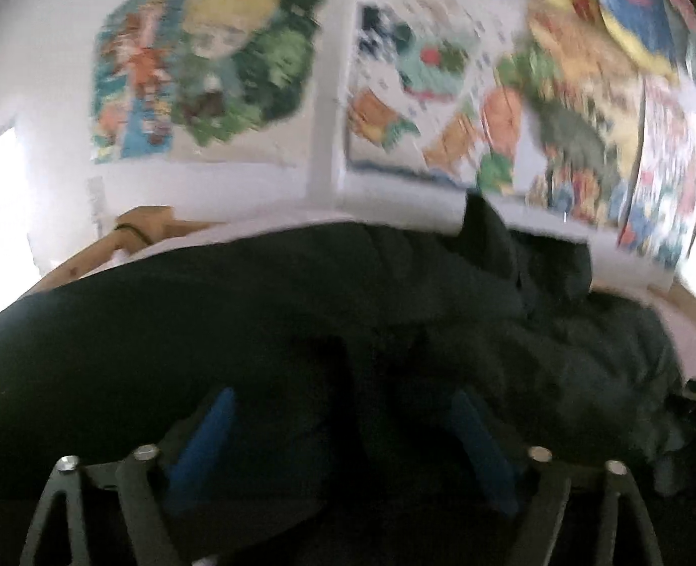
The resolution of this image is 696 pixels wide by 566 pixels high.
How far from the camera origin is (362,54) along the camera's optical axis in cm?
36.1

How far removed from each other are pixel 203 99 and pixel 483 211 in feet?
1.494

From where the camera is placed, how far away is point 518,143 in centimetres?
40.6

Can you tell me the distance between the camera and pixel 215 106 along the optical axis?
1.323 ft

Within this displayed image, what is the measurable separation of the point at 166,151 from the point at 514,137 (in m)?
0.579

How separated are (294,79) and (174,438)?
0.469 meters

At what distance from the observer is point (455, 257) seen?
341 millimetres

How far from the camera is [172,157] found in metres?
0.445

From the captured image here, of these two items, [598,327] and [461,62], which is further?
[461,62]

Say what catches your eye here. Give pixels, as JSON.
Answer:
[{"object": "black puffy jacket", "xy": [248, 347]}]

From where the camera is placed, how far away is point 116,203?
486 millimetres

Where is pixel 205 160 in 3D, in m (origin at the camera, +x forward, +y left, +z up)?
(0.450, 0.236, 0.209)

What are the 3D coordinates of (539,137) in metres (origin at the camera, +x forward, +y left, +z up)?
(0.394, -0.314, 0.244)

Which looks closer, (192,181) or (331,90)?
(331,90)

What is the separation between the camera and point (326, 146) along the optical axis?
437mm

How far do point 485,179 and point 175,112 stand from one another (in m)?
0.522

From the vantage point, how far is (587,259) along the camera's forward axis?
0.368 metres

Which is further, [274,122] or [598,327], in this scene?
[274,122]
